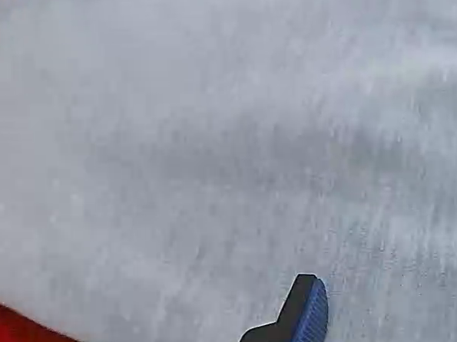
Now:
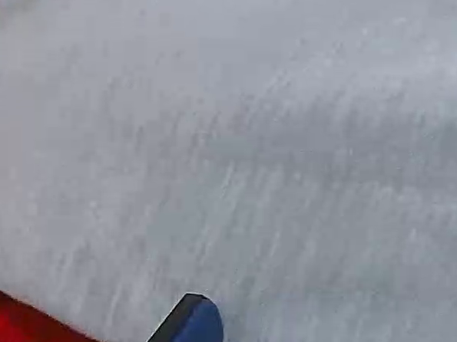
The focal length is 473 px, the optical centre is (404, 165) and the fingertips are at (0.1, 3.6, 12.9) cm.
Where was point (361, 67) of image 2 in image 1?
[290, 78]
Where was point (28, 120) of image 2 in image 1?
[3, 131]
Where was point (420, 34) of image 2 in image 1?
[346, 44]
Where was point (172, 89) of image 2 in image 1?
[128, 100]
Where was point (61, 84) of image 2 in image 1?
[31, 95]
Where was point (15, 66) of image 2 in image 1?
out of view
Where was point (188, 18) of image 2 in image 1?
[140, 31]
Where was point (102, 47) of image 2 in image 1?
[67, 57]
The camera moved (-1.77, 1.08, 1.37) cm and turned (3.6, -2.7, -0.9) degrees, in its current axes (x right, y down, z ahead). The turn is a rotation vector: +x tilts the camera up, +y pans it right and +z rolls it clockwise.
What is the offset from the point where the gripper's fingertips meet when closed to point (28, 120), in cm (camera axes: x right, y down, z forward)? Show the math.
Match in image 1: (3, 131)
Lens distortion: large, but it has little effect on this depth
With the camera's turn undone = (3, 131) rotated by (-3.6, 2.7, 0.9) degrees = (41, 156)
Shift in y = 156 - 120 = 36 px
Pixels from centre = 156 - 165 = -9 px
Depth = (focal length * move down - pixels from centre * move ahead) / shift = (473 * 1.08 - (-9) * 1.37) / 36 = (510.84 - (-12.33)) / 36 = 523.17 / 36 = 14.5 cm
Right of the camera: about -15.1 cm
Down from the camera: about -1.8 cm
Offset = (right, down, depth) - fingertips = (-15.1, -1.8, 14.5) - (0.1, 3.6, 12.9) = (-15.2, -5.4, 1.6) cm
Between the fingers? no
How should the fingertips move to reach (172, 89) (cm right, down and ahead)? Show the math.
Match in image 1: (128, 100)
Lens distortion: large, but it has little effect on this depth
With the camera's turn undone = (128, 100) rotated by (-3.6, 2.7, 0.9) degrees = (160, 127)
Shift in y = 127 - 89 = 38 px
Pixels from centre = 127 - 165 = -38 px
Depth = (focal length * move down - pixels from centre * move ahead) / shift = (473 * 1.08 - (-38) * 1.37) / 38 = (510.84 - (-52.06)) / 38 = 562.9 / 38 = 14.8 cm
Right of the camera: about -8.0 cm
Down from the camera: about -2.6 cm
Offset = (right, down, depth) - fingertips = (-8.0, -2.6, 14.8) - (0.1, 3.6, 12.9) = (-8.1, -6.2, 1.9) cm
Between the fingers? no
